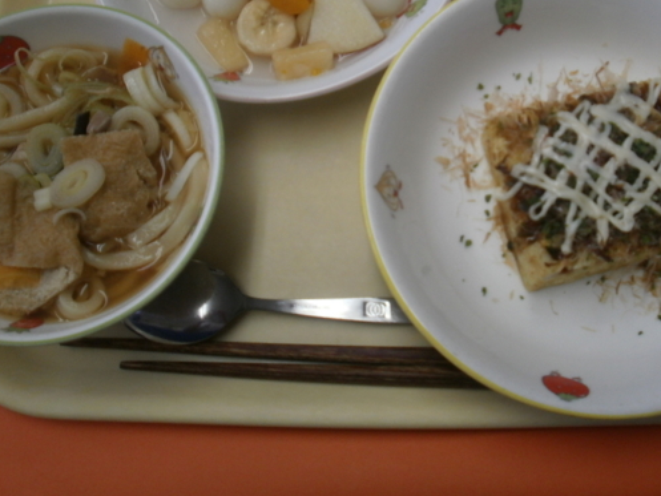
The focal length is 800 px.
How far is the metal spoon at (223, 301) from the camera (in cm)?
32.0
